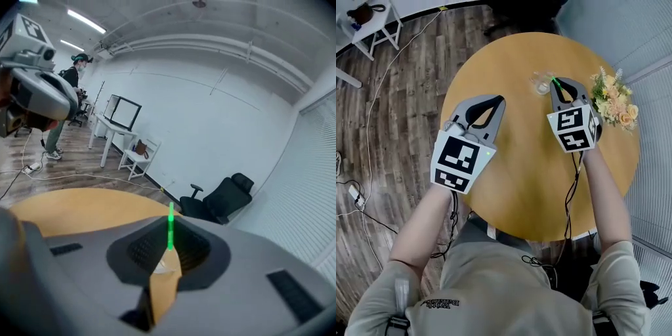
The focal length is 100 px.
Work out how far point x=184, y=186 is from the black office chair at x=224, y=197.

Close to 2.5 ft.

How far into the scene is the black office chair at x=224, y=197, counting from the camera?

Its depth is about 4.4 ft.

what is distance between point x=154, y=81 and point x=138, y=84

I get 1.7 ft.

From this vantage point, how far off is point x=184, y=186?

The depth is 6.2 ft.

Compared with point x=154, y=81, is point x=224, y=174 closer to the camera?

yep

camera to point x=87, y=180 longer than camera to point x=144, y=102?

nope

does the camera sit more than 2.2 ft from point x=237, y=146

yep

